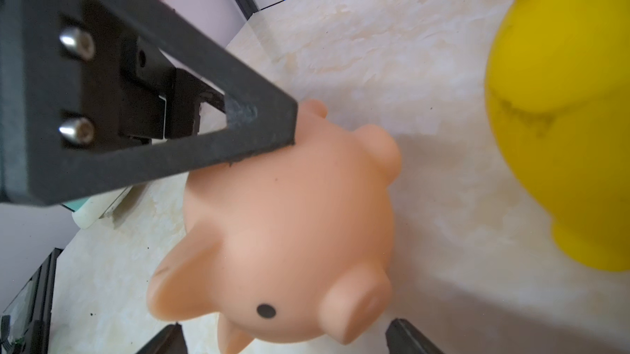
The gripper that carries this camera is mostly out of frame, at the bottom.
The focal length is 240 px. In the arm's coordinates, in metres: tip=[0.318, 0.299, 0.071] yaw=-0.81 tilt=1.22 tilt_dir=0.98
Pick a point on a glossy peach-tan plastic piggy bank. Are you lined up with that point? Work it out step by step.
Glossy peach-tan plastic piggy bank: pixel (279, 260)
Going straight down, the gripper lands at: (288, 336)
Error right in the image ≈ 0.013 m (measured in the arm's xy plane; from this camera angle, the point appears left of the landing spot)
Error up in the image ≈ 0.015 m
Image right, in the arm's axes = (cos(yaw), sin(yaw)) = (cos(-0.81), sin(-0.81)) = (0.689, -0.724)
Image up, in the arm's axes = (-sin(yaw), cos(yaw)) = (0.724, 0.689)
Move = error right × image right + error up × image up = 0.013 × (0.689, -0.724) + 0.015 × (0.724, 0.689) = (0.020, 0.001) m
Target = tip + move = (0.318, 0.299) + (0.020, 0.001) = (0.338, 0.300) m
Length of the move = √(0.020² + 0.001²) = 0.02002 m
Lined up (within 0.02 m)? 0.02002 ≥ 0.02, so no
